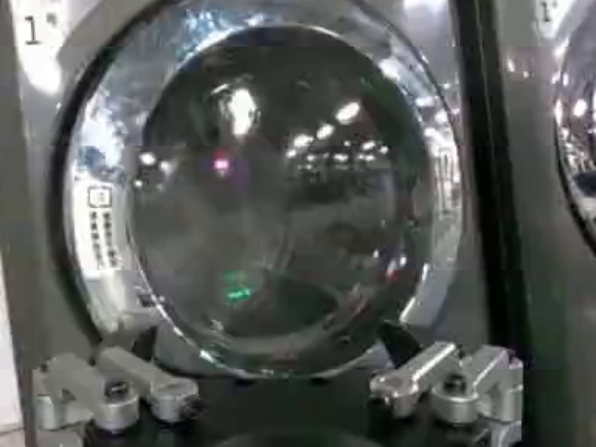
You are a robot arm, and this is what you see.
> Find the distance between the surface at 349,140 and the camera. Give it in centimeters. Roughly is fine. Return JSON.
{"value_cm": 75}
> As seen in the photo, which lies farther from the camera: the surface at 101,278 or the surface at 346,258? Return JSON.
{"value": "surface at 346,258"}
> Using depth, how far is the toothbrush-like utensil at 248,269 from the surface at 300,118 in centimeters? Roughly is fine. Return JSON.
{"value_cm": null}
